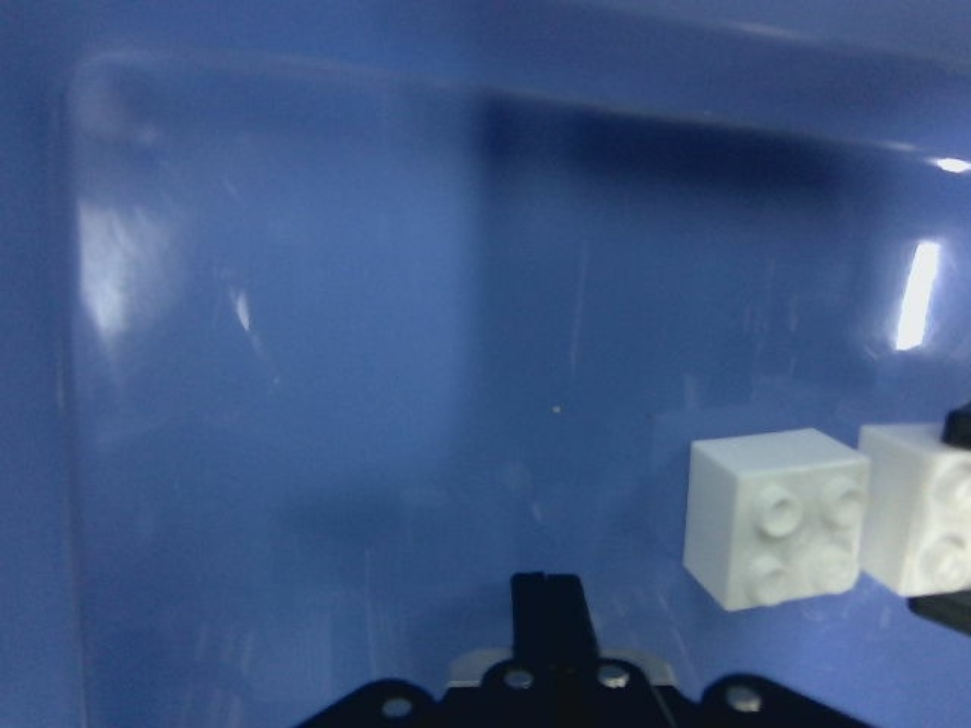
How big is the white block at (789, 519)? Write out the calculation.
Physical size: about 3.6 cm
Endpoints: (688, 519), (862, 519)
Apparent size = 862 - 688 = 174 px
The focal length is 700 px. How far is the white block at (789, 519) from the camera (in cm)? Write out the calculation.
Depth = focal length * physical size / apparent size = 700 * 3.6 / 174 = 14.5 cm
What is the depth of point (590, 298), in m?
0.144
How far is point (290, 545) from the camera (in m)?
0.142
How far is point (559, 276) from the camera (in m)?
0.141
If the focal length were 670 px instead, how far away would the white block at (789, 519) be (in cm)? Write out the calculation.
Depth = focal length * physical size / apparent size = 670 * 3.6 / 174 = 13.9 cm
